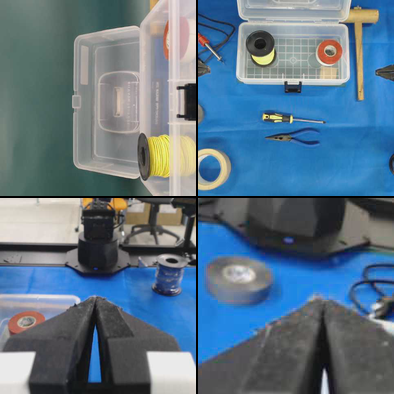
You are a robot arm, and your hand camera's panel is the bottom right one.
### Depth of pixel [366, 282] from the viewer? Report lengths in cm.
73.4

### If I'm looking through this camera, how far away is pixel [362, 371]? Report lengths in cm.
9.2

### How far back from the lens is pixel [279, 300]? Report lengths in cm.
67.8

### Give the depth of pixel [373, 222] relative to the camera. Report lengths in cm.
88.6

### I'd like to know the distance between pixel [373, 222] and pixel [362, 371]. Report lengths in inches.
31.8

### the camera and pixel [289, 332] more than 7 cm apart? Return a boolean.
true

